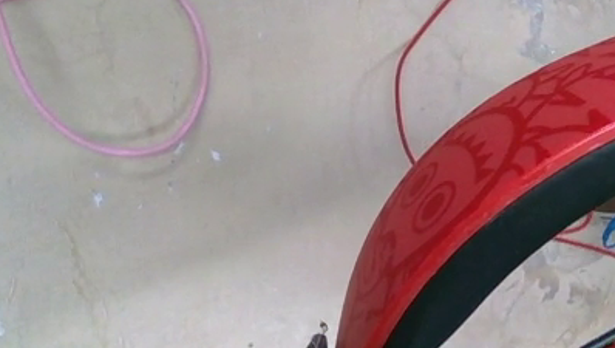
- Looking at this photo, what's the depth of pixel 323,6? (in cm) A rough figure will do.
= 45
- Looking at this photo, what's the depth of pixel 376,87? (in cm) A rough figure will do.
= 46
- Looking at this photo, what's the depth of pixel 201,88? (in cm) A rough figure will do.
= 41
- Looking at this photo, what's the depth of pixel 504,208? (in cm) A rough figure will do.
= 9
